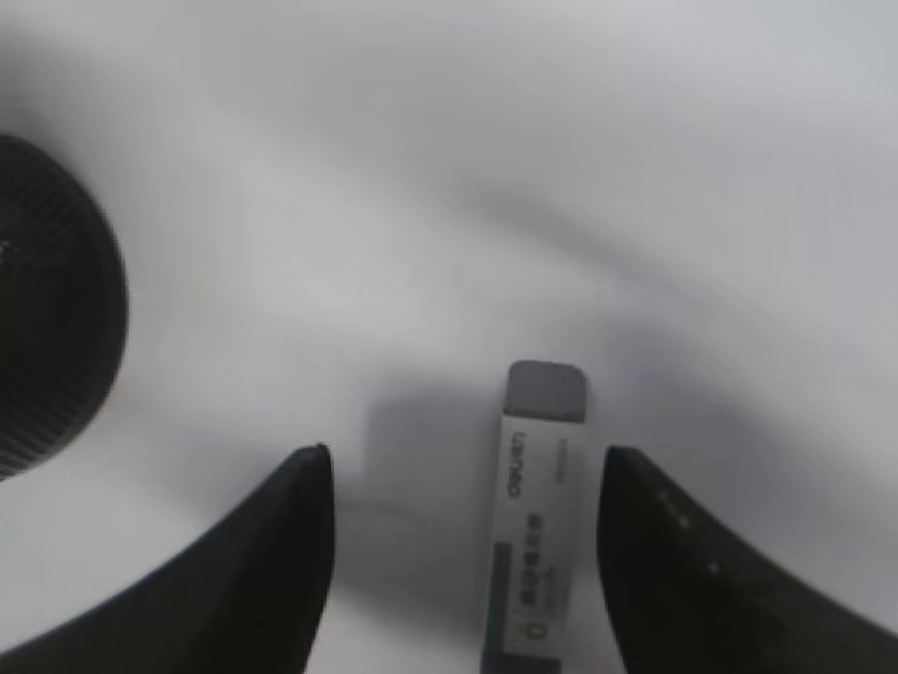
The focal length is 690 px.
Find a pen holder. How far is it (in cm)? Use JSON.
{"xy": [48, 302], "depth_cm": 12.4}
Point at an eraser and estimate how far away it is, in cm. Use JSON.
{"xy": [540, 520], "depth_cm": 13.0}
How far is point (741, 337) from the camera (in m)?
0.136
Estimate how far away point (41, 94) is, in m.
0.143
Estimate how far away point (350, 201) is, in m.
0.140
